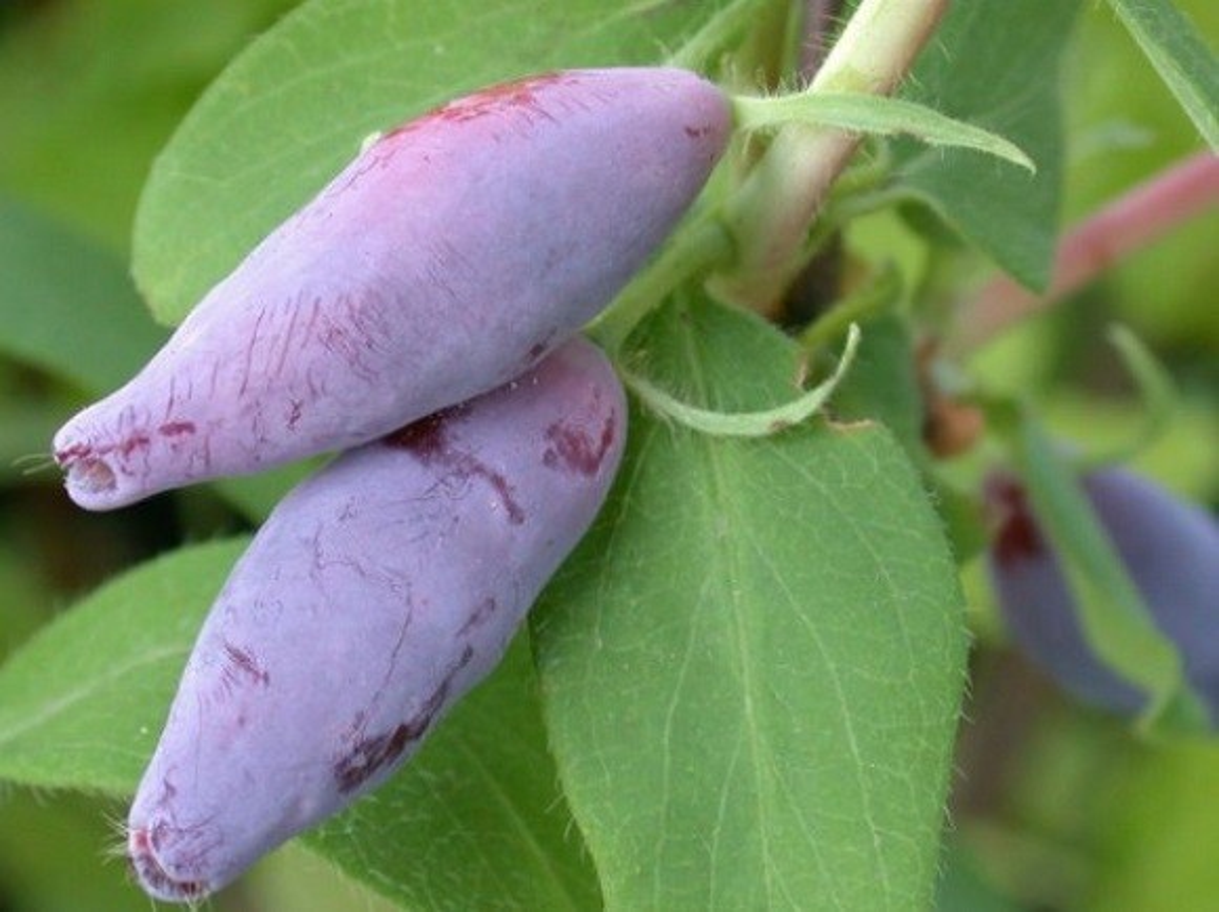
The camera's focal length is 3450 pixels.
From the camera, how far is the pair of berries?
1: 0.178 m 2: 0.110 m 3: 0.290 m
2
Is the elongated blue berry at column 415, row 278 nearer to the camera than the green leaf at column 1106, row 589, or the other way round?
1: the elongated blue berry 2: the green leaf
1
What depth does the camera see the spot at column 377, row 257 at?
1: 0.356 m 2: 0.057 m 3: 0.105 m 4: 0.193 m
3
Report the depth value at the spot at column 326, row 253.
1: 0.033 m 2: 0.019 m 3: 0.105 m 4: 0.059 m
3
What's the distance between the pair of berries at column 415, row 429 and the green leaf at column 1106, row 589?
1: 0.085 m 2: 0.053 m
2
I want to know how far the spot at column 434, row 179 is from the camera.
1: 0.387 m 2: 0.107 m 3: 0.203 m
2
